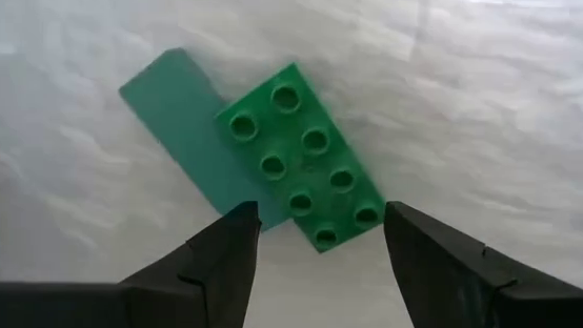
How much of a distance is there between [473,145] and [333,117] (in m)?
0.056

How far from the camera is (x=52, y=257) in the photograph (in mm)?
170

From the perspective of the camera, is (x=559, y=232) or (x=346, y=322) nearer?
(x=559, y=232)

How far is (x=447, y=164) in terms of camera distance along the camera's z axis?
138 mm

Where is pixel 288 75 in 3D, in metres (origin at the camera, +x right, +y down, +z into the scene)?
(-0.001, -0.027, 0.102)

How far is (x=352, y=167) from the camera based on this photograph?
0.113 meters

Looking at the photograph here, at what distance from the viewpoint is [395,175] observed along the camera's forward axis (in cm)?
14.1

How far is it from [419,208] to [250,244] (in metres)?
0.085

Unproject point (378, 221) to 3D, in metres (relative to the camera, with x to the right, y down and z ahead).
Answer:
(0.029, 0.019, 0.117)

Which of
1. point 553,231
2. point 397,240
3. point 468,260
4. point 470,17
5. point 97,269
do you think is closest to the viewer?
point 468,260

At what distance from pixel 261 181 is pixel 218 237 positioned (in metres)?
0.043

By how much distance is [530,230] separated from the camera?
0.489 ft

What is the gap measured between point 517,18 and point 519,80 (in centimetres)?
2.1

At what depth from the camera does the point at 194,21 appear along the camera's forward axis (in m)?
0.120

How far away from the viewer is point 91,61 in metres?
0.127

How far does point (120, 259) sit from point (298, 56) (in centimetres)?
13.2

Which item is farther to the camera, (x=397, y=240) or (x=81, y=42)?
(x=81, y=42)

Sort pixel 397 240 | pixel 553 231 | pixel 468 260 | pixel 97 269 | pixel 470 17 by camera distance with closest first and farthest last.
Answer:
pixel 468 260 → pixel 397 240 → pixel 470 17 → pixel 553 231 → pixel 97 269

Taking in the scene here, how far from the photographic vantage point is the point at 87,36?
123mm

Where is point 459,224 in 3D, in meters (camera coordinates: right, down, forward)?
(0.072, 0.026, 0.150)

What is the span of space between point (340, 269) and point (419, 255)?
0.289 ft

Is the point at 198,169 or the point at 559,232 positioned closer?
the point at 198,169

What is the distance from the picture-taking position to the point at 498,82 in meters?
0.124
